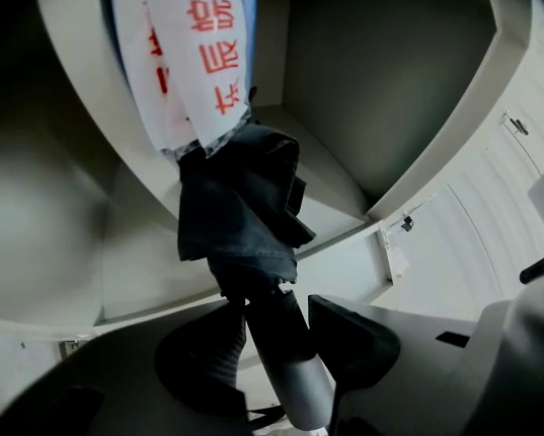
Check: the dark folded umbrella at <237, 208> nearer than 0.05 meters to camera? no
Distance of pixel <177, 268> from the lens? approximately 0.163 meters
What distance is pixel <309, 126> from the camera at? approximately 0.295 meters
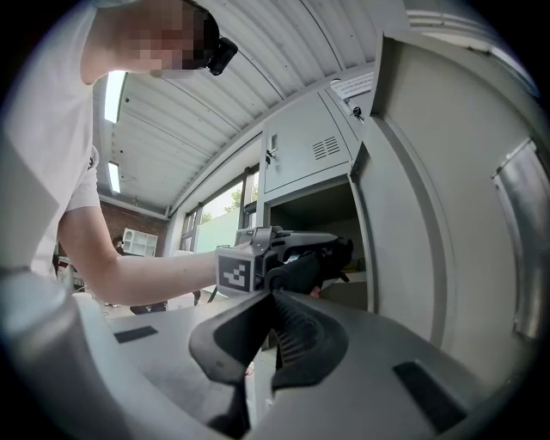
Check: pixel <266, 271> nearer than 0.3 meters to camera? yes
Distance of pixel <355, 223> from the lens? approximately 0.559 meters
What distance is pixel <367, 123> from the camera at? approximately 0.130 meters
